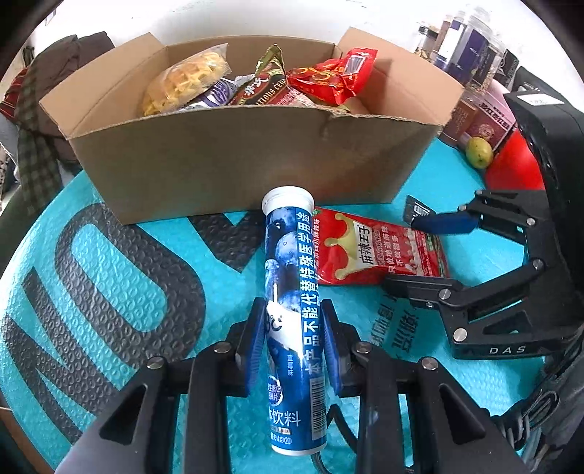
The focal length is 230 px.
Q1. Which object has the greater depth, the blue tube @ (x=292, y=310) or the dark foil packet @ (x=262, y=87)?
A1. The dark foil packet is more distant.

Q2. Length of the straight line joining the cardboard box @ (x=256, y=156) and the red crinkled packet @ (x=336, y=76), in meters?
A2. Approximately 0.128 m.

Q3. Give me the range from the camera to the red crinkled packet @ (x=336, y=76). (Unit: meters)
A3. Approximately 0.153 m.

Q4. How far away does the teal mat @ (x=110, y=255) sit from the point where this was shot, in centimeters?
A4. 12.5 cm or so.

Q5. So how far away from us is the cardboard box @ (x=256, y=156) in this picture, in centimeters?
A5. Around 10.9 cm.

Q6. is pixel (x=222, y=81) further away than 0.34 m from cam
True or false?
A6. False

